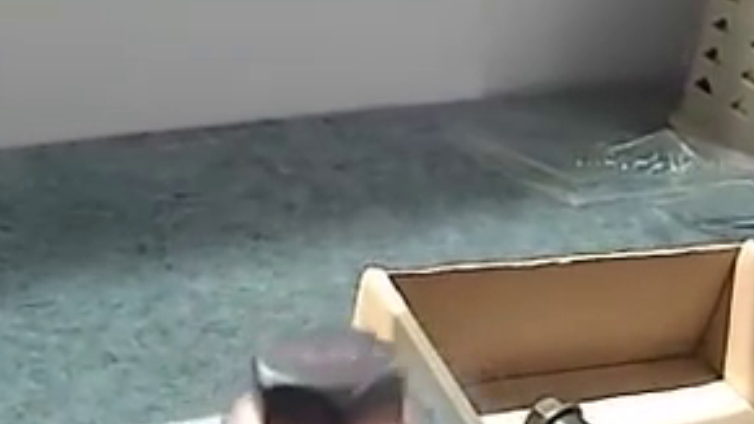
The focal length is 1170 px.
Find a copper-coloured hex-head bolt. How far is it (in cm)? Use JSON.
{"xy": [328, 414], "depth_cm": 10.9}
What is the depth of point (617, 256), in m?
0.397
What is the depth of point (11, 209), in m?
0.463
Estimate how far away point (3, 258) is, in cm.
43.2
